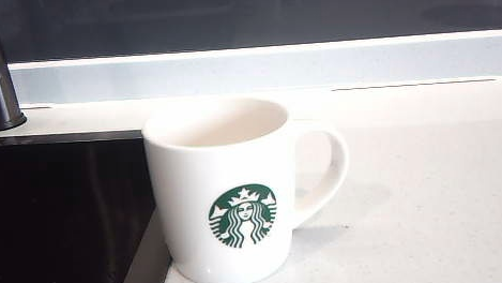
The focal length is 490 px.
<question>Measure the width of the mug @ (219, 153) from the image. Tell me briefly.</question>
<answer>To fit around the mug @ (219, 153), the fingers should spread 11.9 centimeters.</answer>
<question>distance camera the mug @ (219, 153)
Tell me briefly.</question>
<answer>From where the picture was taken, the mug @ (219, 153) is about 23.9 centimeters away.</answer>
